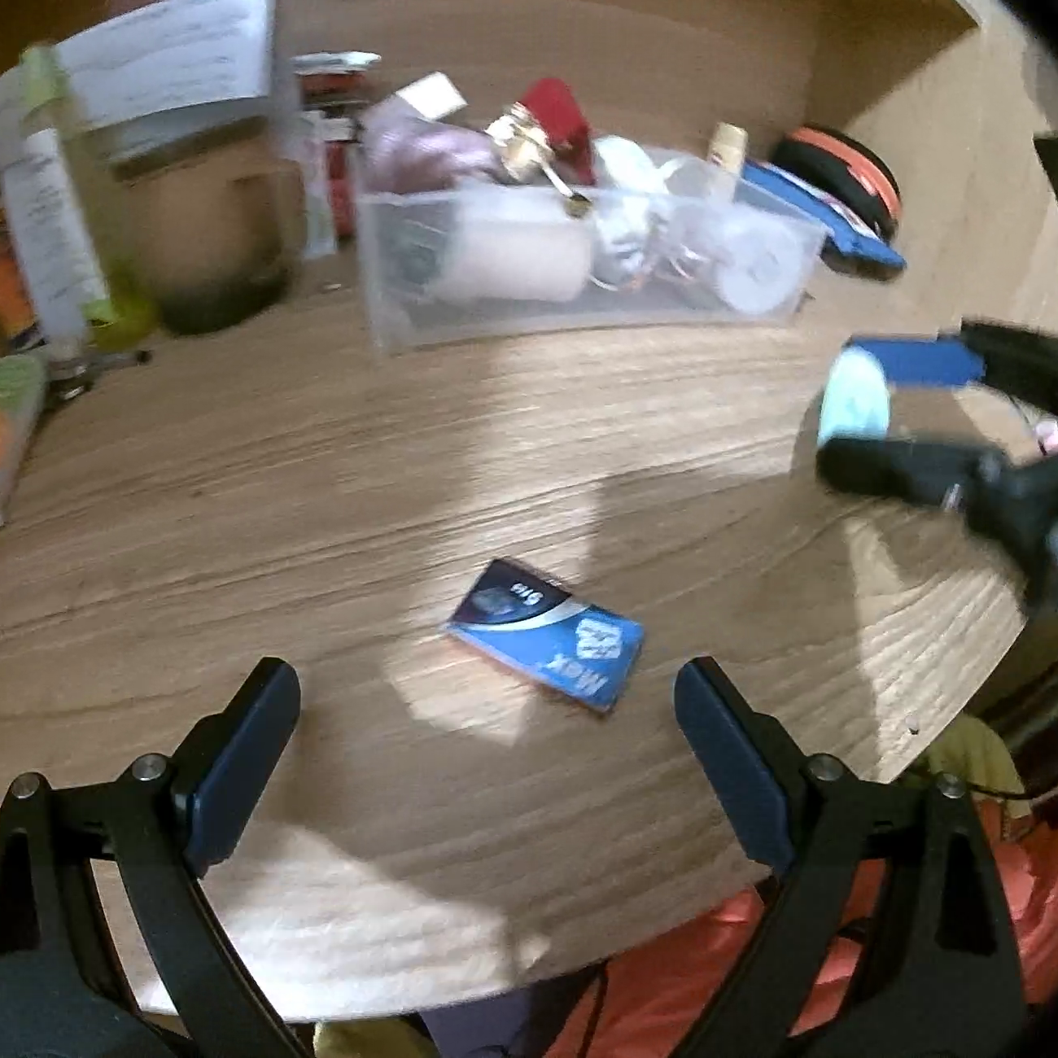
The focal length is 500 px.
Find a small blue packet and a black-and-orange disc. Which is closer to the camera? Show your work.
Small blue packet: pixel (546, 635), depth ≈ 12.6 cm
Black-and-orange disc: pixel (841, 176), depth ≈ 29.6 cm
Depths: 12.6 < 29.6
Answer: small blue packet
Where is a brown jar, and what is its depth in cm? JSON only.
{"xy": [217, 243], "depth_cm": 19.7}
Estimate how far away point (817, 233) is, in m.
0.196
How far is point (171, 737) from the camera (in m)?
0.110
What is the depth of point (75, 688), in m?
0.114
